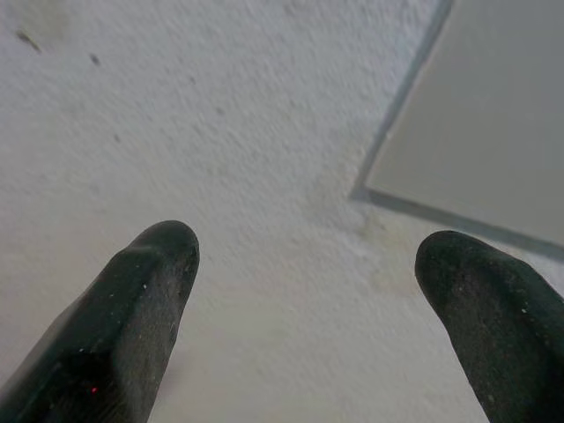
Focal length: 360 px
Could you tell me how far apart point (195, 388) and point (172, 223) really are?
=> 19.2 centimeters
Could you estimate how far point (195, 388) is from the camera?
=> 24.4 centimeters
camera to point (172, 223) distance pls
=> 9.7 centimeters
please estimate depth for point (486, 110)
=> 13.6 centimeters
